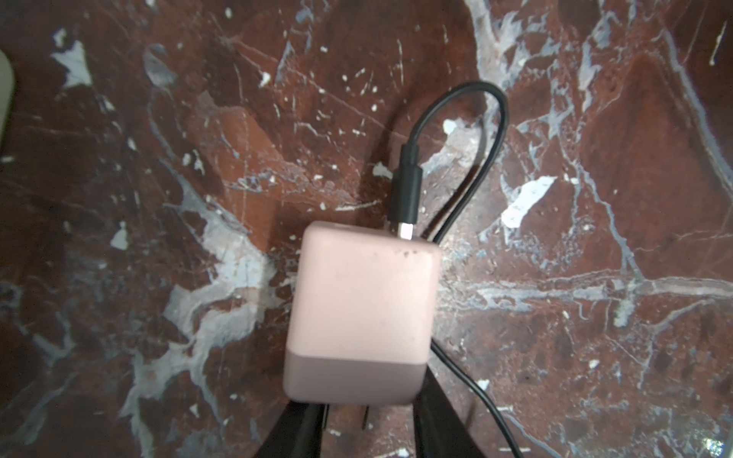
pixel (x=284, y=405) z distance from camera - 97mm
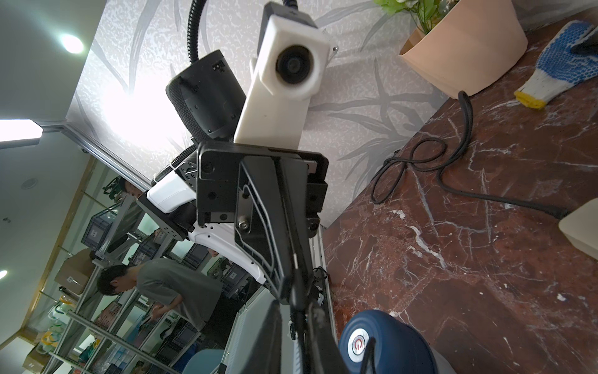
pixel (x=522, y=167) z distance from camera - 306mm
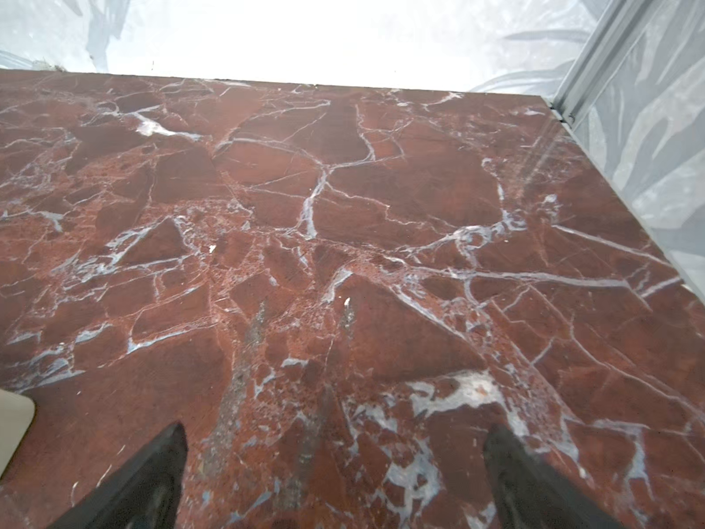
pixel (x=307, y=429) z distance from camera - 150mm
